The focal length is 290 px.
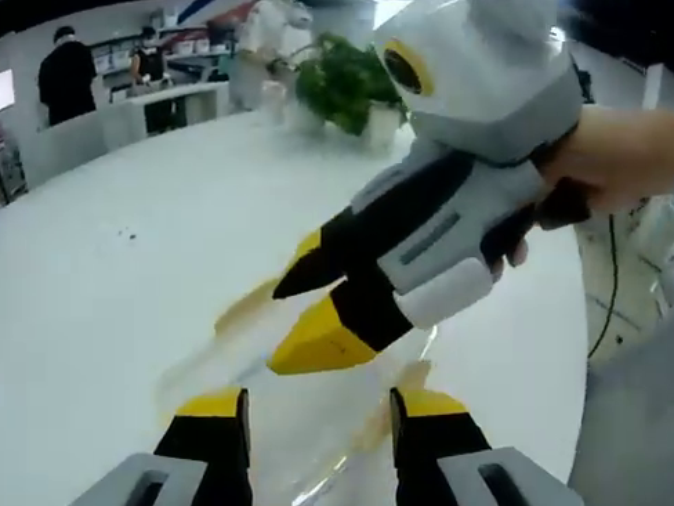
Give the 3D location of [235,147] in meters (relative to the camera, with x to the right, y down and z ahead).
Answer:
(-0.252, -0.266, 0.674)

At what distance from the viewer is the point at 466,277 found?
0.086m

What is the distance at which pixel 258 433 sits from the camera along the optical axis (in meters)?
0.177

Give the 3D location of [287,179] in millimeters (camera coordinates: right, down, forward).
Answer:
(-89, -135, 521)

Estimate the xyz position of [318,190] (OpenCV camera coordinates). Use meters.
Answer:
(-0.031, -0.106, 0.487)

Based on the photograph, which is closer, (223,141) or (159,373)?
(159,373)

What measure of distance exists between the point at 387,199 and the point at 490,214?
0.066m

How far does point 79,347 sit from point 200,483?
278 mm

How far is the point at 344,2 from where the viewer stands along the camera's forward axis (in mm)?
3712

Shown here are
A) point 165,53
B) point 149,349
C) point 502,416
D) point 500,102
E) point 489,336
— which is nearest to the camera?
point 500,102

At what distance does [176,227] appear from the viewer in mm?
377

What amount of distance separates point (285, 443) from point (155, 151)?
81.4 cm

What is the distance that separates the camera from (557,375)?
8.52 inches

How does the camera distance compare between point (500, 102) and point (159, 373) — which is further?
point (159, 373)

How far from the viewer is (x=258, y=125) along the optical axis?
2.875 ft

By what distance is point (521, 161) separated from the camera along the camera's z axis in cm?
8.5

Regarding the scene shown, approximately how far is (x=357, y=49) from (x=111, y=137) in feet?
2.568

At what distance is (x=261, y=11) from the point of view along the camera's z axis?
1043 millimetres

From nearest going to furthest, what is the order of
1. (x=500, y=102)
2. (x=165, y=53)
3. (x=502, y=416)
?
1. (x=500, y=102)
2. (x=502, y=416)
3. (x=165, y=53)

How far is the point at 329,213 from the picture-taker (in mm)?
427

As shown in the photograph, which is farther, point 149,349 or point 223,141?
point 223,141

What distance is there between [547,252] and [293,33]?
4.740 ft

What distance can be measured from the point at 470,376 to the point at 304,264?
180 millimetres
